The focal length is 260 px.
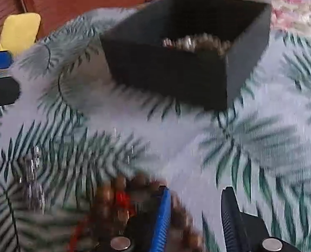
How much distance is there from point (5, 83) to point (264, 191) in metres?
0.18

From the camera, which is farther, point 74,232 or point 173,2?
point 173,2

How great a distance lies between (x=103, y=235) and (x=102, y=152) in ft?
0.24

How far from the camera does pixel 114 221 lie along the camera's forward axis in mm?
147

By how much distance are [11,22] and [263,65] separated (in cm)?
61.2

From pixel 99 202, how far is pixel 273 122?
0.14 metres

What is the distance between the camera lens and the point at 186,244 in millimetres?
128

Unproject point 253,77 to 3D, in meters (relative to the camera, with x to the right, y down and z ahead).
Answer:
(0.093, -0.048, 0.232)

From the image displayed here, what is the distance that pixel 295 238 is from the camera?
12.3 cm

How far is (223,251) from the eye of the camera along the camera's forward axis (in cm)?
13.0

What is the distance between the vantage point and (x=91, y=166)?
0.19 m

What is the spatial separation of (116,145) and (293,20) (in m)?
1.05

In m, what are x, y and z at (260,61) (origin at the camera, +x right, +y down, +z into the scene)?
(0.107, -0.068, 0.247)

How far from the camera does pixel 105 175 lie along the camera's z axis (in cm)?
18.6

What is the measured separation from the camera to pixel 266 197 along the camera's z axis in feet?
0.48

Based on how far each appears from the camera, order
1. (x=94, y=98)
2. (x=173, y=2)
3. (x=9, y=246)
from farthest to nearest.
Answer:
(x=173, y=2) → (x=94, y=98) → (x=9, y=246)

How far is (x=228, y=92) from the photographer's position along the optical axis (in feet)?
0.62

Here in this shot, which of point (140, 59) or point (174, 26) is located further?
point (174, 26)

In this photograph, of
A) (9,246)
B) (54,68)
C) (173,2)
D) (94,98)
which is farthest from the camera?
(54,68)

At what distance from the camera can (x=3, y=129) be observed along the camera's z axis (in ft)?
0.85

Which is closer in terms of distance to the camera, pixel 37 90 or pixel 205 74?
pixel 205 74

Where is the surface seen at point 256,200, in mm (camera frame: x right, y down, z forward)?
(62, 47, 147)

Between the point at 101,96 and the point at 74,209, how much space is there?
0.12m
